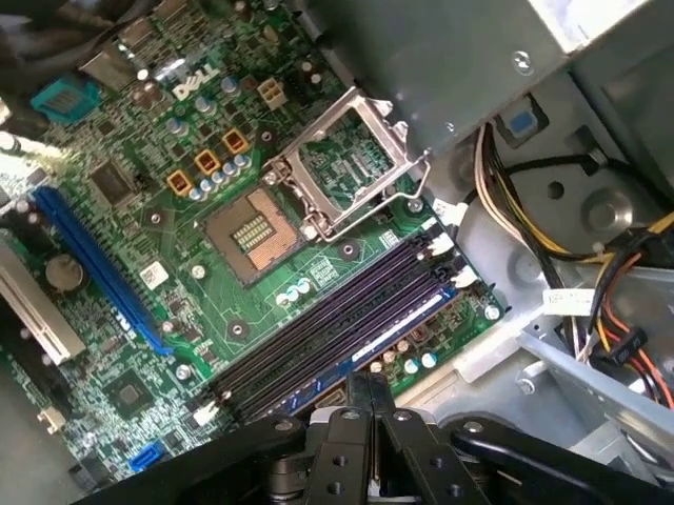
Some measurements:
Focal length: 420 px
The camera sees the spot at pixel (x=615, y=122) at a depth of 22.5 cm.
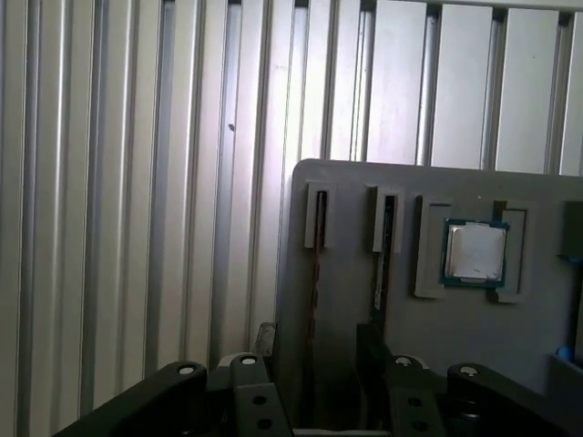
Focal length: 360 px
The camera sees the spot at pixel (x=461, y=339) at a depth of 21.2 cm.
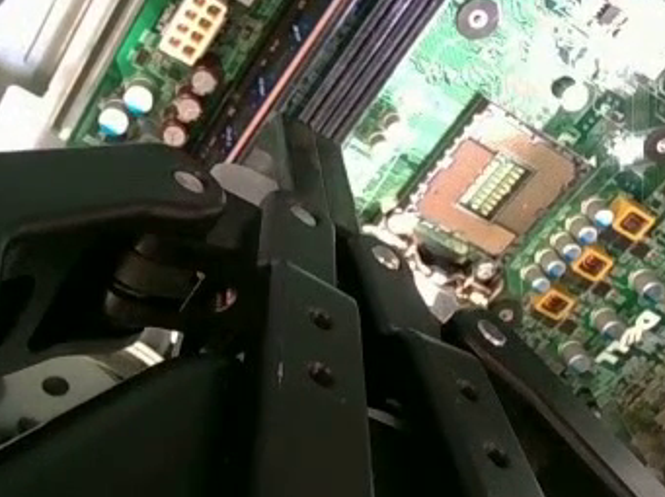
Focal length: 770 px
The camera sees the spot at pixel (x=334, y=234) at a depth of 12.6 cm.
